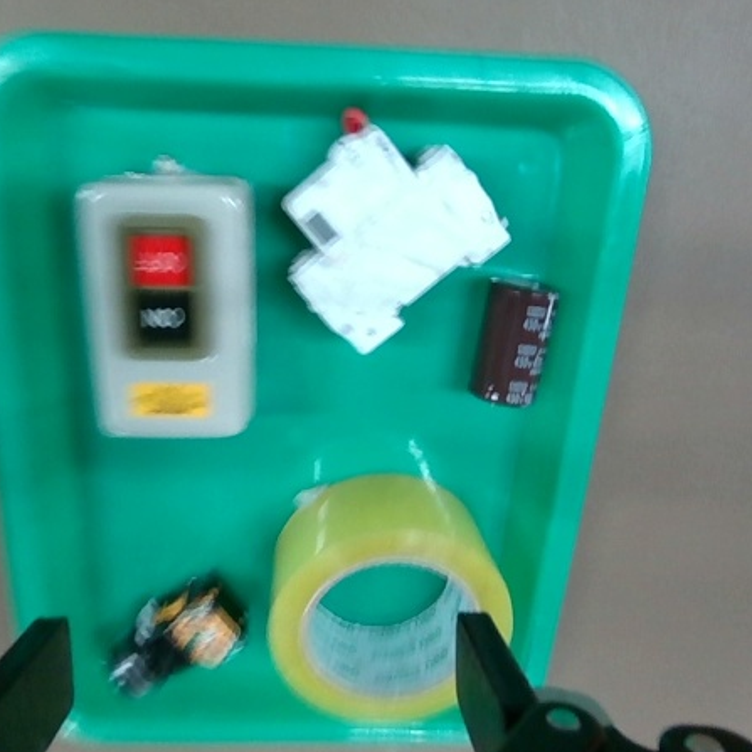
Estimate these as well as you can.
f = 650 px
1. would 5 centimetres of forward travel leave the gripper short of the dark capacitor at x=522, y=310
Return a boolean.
True
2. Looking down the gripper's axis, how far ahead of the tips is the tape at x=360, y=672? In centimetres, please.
Approximately 15.0 centimetres
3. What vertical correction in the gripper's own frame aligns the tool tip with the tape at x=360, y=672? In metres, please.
Down by 0.096 metres
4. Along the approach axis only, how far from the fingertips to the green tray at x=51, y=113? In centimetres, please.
Approximately 10.4 centimetres
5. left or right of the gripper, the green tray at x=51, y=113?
Left
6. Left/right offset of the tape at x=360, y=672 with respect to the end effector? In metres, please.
Right by 0.036 metres
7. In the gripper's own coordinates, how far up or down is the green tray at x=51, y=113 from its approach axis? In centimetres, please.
Up by 15.9 centimetres
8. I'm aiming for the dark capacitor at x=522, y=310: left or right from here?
Right
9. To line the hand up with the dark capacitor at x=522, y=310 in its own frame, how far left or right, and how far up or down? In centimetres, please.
Right by 9.8 centimetres / up by 8.2 centimetres
